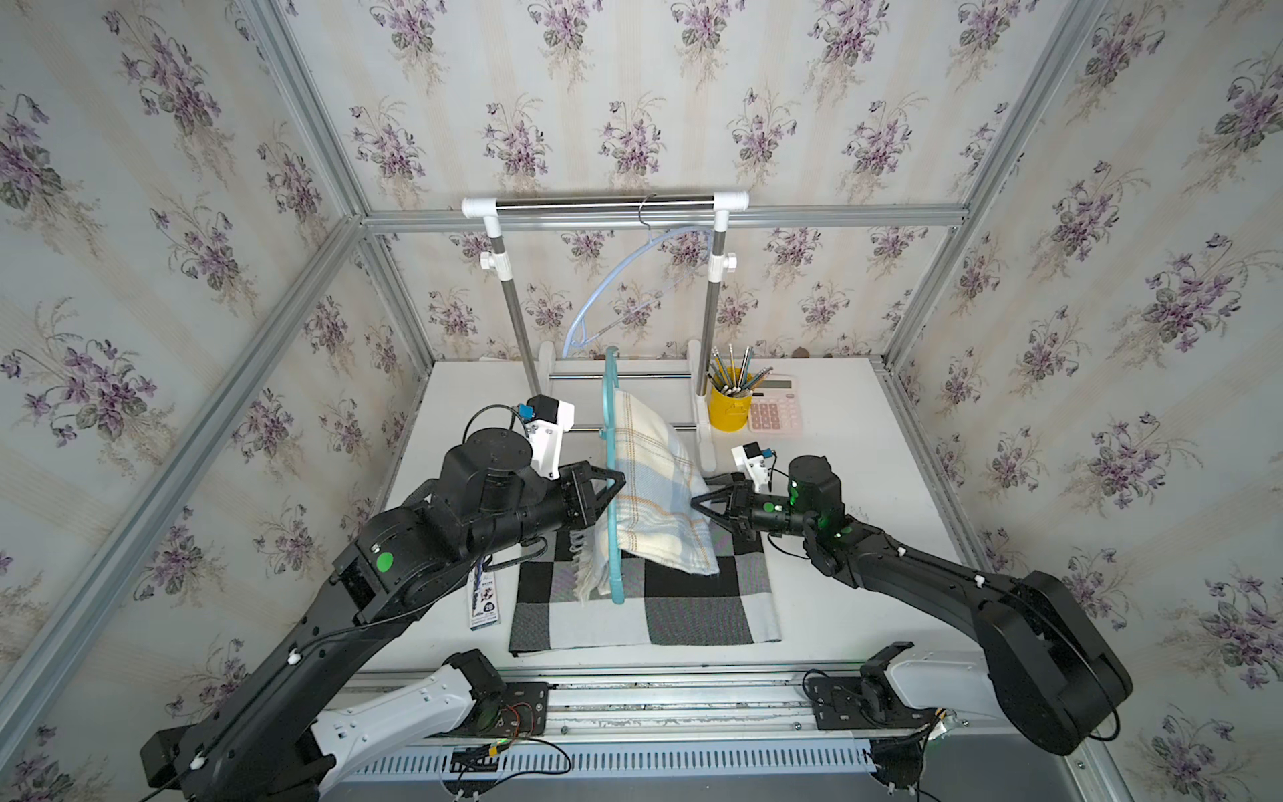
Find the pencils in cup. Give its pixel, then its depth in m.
(730, 379), 1.065 m
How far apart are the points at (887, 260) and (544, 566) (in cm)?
96.2
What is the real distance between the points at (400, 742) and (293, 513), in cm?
44.8
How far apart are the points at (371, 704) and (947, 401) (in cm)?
116.5
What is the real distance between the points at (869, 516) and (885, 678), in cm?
37.0
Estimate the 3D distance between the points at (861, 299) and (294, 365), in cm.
119.8
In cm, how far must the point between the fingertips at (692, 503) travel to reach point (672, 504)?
6.3
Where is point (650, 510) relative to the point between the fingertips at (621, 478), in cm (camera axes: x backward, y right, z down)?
-8.5, 3.7, 5.8
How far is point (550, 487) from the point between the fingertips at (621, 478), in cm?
11.3
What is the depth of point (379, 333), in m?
1.066
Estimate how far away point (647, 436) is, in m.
0.728
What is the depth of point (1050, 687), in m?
0.416
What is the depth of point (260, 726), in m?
0.365
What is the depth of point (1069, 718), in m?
0.409
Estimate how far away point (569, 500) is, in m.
0.501
